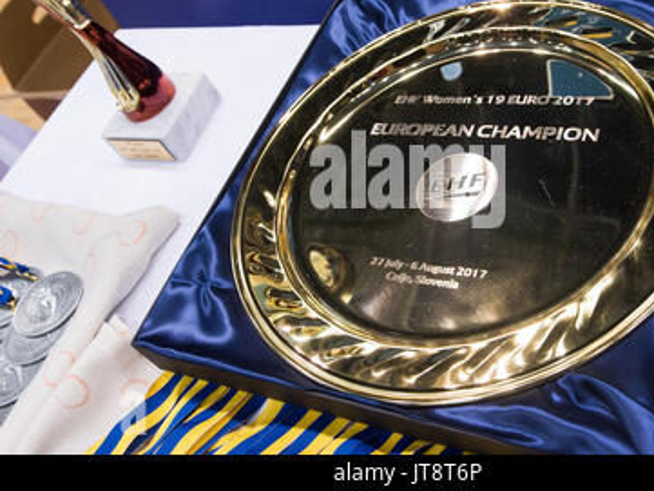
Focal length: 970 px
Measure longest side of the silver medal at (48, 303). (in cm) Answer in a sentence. The object referred to as the silver medal at (48, 303) is roughly 6.1 cm long.
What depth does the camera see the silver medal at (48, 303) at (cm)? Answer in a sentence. Looking through the camera, the silver medal at (48, 303) is about 72.3 cm away.
